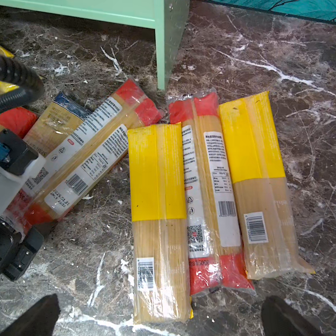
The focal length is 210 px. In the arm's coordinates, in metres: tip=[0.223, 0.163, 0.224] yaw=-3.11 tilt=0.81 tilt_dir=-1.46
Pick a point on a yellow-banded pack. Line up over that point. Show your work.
Yellow-banded pack: pixel (158, 222)
Going straight down, the gripper lands at: (168, 280)
Offset right in the image: about -0.013 m
Offset up in the image: about 0.069 m
Image right, in the arm's axes = (cos(yaw), sin(yaw)) = (cos(-3.11), sin(-3.11)) = (-1.000, -0.032)
Image up, in the arm's axes = (-sin(yaw), cos(yaw)) = (0.032, -1.000)
Move = offset right * image right + offset up * image up = -0.013 * (-1.000, -0.032) + 0.069 * (0.032, -1.000) = (0.015, -0.069) m
Target = tip + move = (0.223, 0.163) + (0.015, -0.069) = (0.238, 0.094) m
Length of the move = sqrt(0.015^2 + (-0.069)^2) = 0.071 m
Lined up before the move (within 0.02 m)? 0.071 >= 0.02, so no
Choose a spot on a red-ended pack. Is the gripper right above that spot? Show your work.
Red-ended pack: pixel (84, 171)
Going straight down, the gripper lands at: (168, 280)
Offset right in the image: about -0.124 m
Offset up in the image: about 0.142 m
Image right, in the arm's axes = (cos(yaw), sin(yaw)) = (cos(-3.11), sin(-3.11)) = (-1.000, -0.032)
Image up, in the arm's axes = (-sin(yaw), cos(yaw)) = (0.032, -1.000)
Move = offset right * image right + offset up * image up = -0.124 * (-1.000, -0.032) + 0.142 * (0.032, -1.000) = (0.129, -0.138) m
Target = tip + move = (0.223, 0.163) + (0.129, -0.138) = (0.352, 0.025) m
Length of the move = sqrt(0.129^2 + (-0.138)^2) = 0.189 m
Lined up (within 0.02 m)? 0.189 >= 0.02, so no
